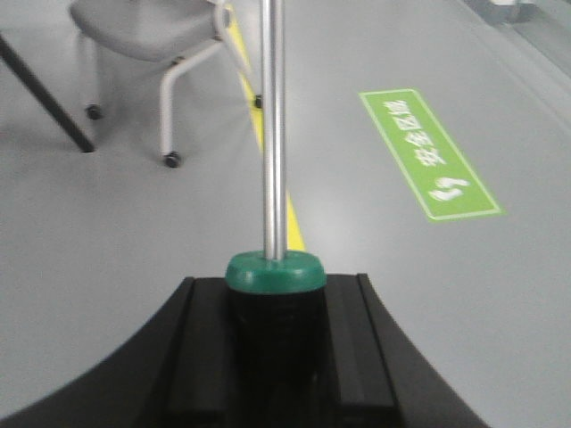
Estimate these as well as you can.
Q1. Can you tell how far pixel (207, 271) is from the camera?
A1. around 1.33 meters

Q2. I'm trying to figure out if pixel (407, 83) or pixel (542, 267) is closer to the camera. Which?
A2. pixel (542, 267)

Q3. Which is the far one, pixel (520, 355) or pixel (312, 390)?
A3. pixel (520, 355)

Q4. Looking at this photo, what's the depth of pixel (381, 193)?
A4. around 1.59 meters

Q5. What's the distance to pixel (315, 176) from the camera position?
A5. around 1.63 meters

